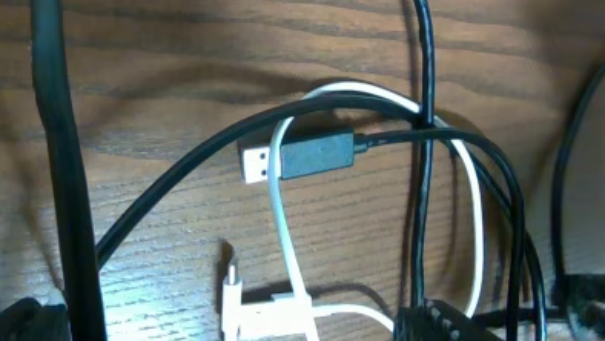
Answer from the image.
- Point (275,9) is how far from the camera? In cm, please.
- Somewhere near 16.9 centimeters.
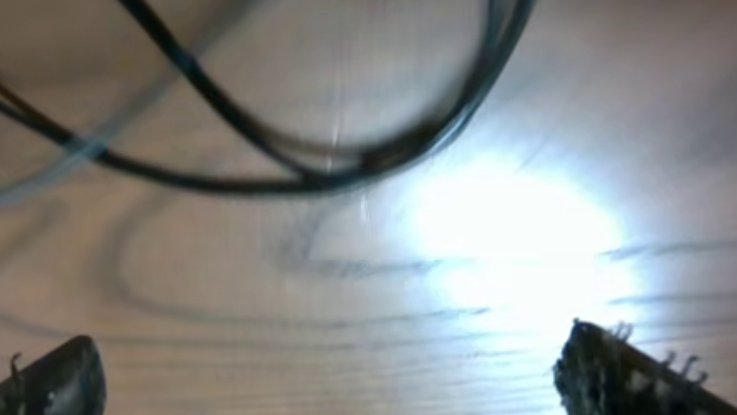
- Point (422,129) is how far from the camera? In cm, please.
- Somewhere near 16.9 centimeters.
